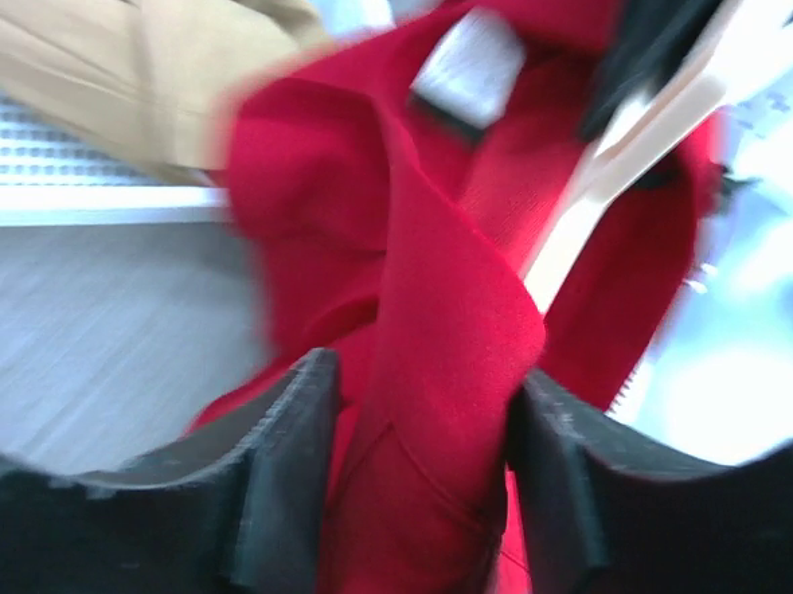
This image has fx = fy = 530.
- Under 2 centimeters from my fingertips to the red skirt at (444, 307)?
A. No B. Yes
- A
